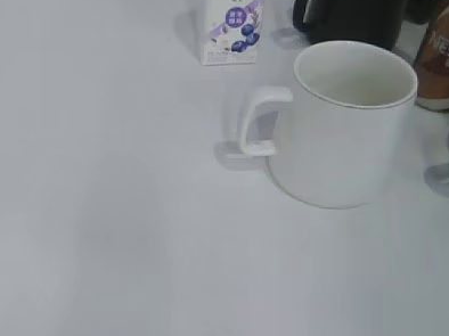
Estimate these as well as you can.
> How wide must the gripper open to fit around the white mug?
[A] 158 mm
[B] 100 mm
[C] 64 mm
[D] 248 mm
[B] 100 mm
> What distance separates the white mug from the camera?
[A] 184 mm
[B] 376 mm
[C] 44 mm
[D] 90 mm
[B] 376 mm
